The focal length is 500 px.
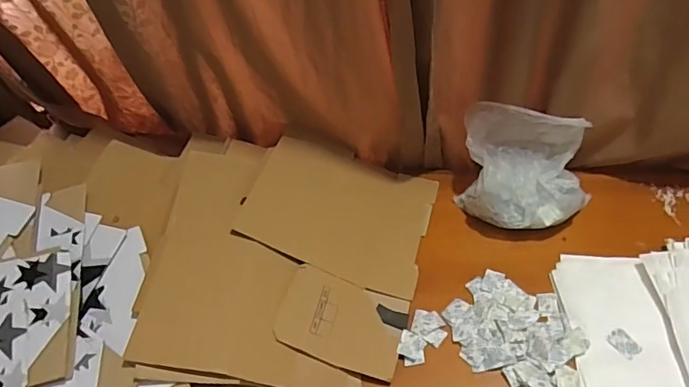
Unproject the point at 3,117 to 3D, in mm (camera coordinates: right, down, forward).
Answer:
(-725, -162, 1064)

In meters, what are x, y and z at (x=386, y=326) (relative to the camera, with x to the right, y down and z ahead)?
(0.064, 0.203, 0.766)

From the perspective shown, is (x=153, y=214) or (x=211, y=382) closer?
(x=211, y=382)

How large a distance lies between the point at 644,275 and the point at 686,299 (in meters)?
0.062

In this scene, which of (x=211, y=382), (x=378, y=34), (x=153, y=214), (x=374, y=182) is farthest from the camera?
(x=374, y=182)

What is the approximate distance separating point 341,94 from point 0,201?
600 millimetres

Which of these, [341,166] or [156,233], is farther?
[341,166]

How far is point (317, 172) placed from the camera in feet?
3.039

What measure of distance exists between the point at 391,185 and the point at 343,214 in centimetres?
12.6

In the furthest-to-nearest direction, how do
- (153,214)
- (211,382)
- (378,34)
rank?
(153,214)
(378,34)
(211,382)

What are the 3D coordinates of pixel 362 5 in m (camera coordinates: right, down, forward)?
(0.026, -0.273, 0.724)

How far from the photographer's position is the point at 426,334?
29.88 inches

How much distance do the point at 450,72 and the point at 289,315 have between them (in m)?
0.464

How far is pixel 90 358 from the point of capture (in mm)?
683

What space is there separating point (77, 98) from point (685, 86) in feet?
3.738

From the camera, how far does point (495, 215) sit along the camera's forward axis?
840 mm

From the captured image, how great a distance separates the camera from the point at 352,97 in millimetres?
868

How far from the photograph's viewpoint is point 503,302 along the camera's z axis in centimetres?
76.3

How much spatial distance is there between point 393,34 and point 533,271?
0.440 m

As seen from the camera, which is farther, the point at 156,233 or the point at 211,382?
the point at 156,233

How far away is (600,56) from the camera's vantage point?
768 millimetres

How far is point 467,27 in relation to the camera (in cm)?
76.9

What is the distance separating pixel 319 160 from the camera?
0.952 m
